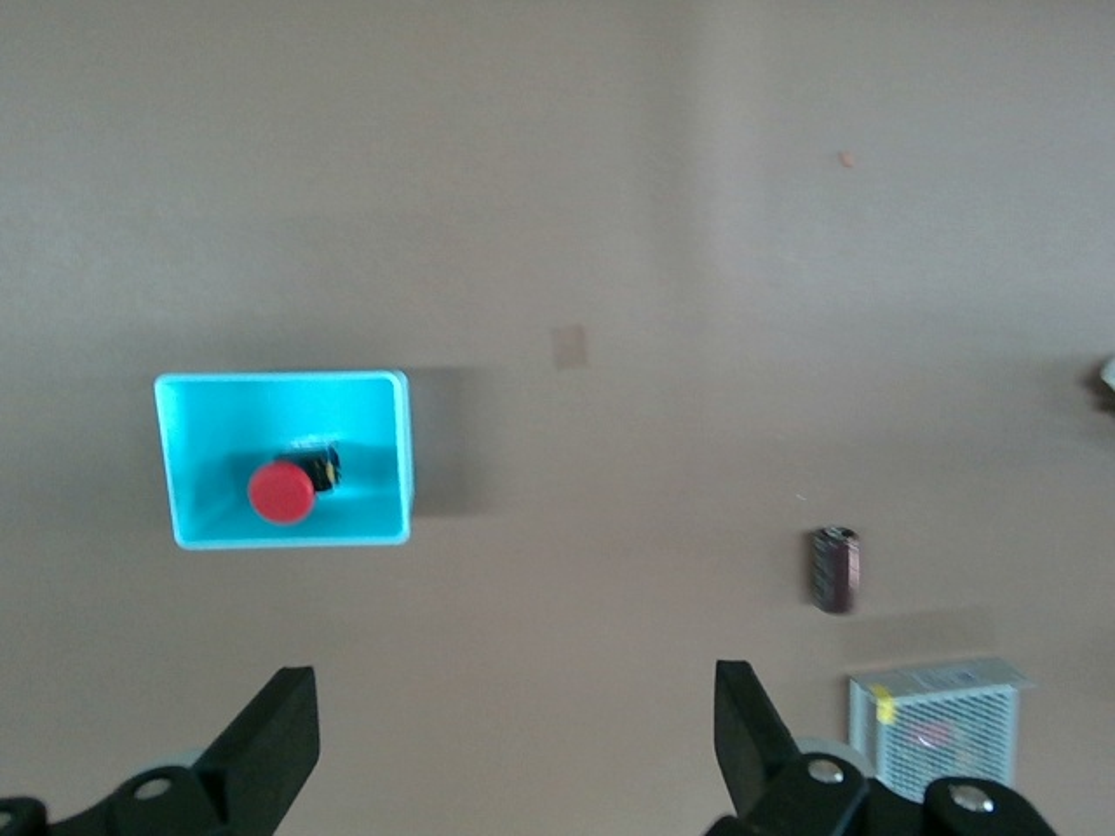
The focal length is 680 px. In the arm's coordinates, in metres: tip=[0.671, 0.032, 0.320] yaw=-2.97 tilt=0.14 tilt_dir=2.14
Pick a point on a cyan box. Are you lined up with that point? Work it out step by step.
Cyan box: pixel (227, 425)
Going straight down, the gripper lands at: (523, 414)
Error right in the picture: about -0.209 m
Error up in the picture: about -0.001 m
Picture right, in the arm's axes = (cos(yaw), sin(yaw)) = (cos(-2.97), sin(-2.97)) = (-0.985, -0.171)
Picture up, in the arm's axes = (-sin(yaw), cos(yaw)) = (0.171, -0.985)
Move = error right * picture right + error up * picture up = -0.209 * (-0.985, -0.171) + (-0.001) * (0.171, -0.985) = (0.206, 0.037) m
New position = tip + move = (0.671, 0.032) + (0.206, 0.037) = (0.877, 0.069) m
Length of the move = sqrt(0.206^2 + 0.037^2) = 0.209 m
Lined up (within 0.02 m)? 0.209 >= 0.02, so no
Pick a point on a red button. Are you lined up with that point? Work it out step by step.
Red button: pixel (281, 488)
Going straight down, the gripper lands at: (523, 414)
Error right in the picture: about -0.147 m
Error up in the picture: about -0.025 m
Picture right, in the arm's axes = (cos(yaw), sin(yaw)) = (cos(-2.97), sin(-2.97)) = (-0.985, -0.171)
Picture up, in the arm's axes = (-sin(yaw), cos(yaw)) = (0.171, -0.985)
Move = error right * picture right + error up * picture up = -0.147 * (-0.985, -0.171) + (-0.025) * (0.171, -0.985) = (0.141, 0.050) m
New position = tip + move = (0.671, 0.032) + (0.141, 0.050) = (0.812, 0.082) m
Length of the move = sqrt(0.141^2 + 0.050^2) = 0.150 m
Lined up (within 0.02 m)? 0.150 >= 0.02, so no
